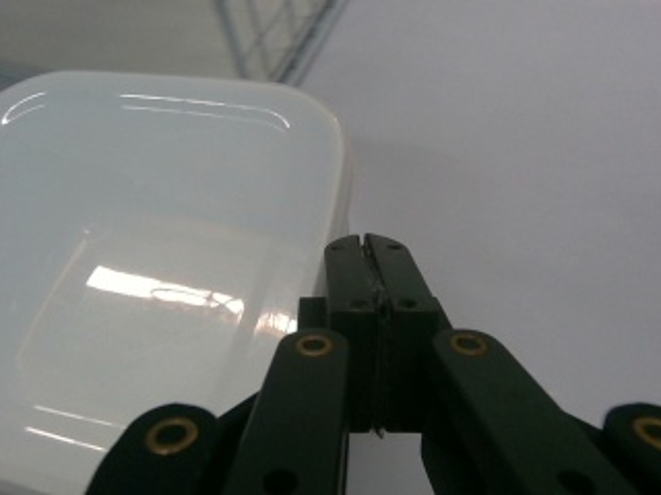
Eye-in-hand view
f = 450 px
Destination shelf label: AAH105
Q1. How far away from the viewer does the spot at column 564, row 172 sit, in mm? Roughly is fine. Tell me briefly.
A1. 184 millimeters or so.

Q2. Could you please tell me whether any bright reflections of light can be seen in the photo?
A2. Yes, bright reflections can be seen.

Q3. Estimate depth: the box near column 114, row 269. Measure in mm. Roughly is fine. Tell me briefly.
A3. It's roughly 179 millimeters from the lens.

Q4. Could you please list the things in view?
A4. There is a translucent plastic container, part of a wire rack or basket, a dark gripper and a pale surface.

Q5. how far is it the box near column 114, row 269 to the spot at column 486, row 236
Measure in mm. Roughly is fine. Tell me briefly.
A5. Looks like 148 millimeters.

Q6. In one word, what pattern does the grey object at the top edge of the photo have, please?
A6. Grid

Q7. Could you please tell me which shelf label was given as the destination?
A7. The destination shelf label is AAH105.

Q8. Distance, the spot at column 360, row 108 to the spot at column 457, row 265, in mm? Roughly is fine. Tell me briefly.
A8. 90 millimeters

